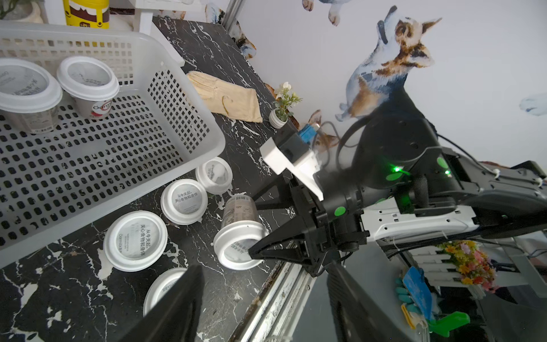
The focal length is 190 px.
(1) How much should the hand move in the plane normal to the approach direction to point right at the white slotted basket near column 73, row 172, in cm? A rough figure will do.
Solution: 30 to the left / 5 down
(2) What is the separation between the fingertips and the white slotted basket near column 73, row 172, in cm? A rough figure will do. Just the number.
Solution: 36
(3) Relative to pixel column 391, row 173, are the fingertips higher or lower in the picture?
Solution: lower
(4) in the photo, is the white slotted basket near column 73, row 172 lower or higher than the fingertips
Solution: higher
